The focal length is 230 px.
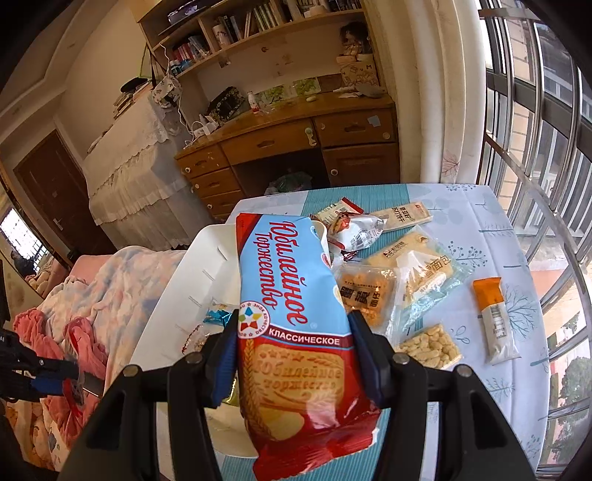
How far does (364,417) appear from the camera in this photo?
0.234ft

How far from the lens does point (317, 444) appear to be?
6.4 cm

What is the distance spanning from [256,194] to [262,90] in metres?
0.723

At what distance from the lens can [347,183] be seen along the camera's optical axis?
103.6cm

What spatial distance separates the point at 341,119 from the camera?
31.44 inches

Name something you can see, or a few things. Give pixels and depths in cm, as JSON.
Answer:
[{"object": "clothed table", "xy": [481, 207], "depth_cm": 34.0}, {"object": "biscuit pack", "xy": [292, 296], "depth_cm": 10.4}]

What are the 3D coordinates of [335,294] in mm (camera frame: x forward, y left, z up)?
(107, -19, -19)

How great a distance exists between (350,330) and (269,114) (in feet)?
3.879

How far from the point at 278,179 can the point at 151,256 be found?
98.7 cm

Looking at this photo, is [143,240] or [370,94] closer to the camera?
[370,94]

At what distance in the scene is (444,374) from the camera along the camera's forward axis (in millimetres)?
63

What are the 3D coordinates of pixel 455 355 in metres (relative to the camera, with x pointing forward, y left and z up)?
(0.194, -0.183, -0.116)

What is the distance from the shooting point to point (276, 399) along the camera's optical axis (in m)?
0.072

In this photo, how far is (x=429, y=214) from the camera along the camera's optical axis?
0.358 m

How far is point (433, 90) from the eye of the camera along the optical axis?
267mm

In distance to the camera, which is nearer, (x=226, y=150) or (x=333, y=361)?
(x=333, y=361)

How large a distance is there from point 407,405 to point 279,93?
1569mm
